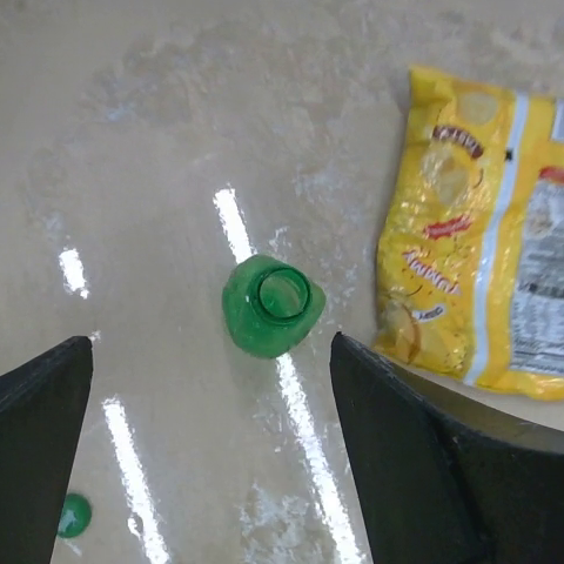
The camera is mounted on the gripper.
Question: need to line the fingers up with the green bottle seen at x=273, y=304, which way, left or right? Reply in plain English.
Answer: In the photo, the green bottle seen at x=273, y=304 is found to the right of the gripper.

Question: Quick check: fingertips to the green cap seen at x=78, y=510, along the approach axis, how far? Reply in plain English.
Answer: The approach-axis offset between the TCP and the green cap seen at x=78, y=510 is 11mm.

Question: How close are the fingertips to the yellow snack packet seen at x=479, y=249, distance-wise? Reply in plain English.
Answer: Distance from the claw tips to the yellow snack packet seen at x=479, y=249 is estimated at 290mm.

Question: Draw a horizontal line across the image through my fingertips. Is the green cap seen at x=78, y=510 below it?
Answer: Yes.

